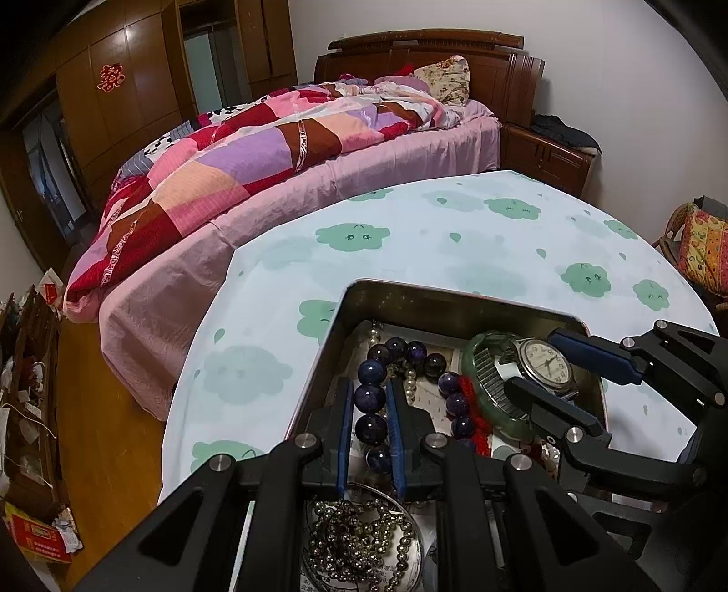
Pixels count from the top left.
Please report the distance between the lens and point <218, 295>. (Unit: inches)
9.5 in
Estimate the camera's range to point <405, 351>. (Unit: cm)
16.1 cm
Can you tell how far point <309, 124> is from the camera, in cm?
74.7 cm
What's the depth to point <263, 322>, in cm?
19.4 cm
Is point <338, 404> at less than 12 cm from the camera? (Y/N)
Y
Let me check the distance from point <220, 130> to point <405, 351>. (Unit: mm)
1024 mm
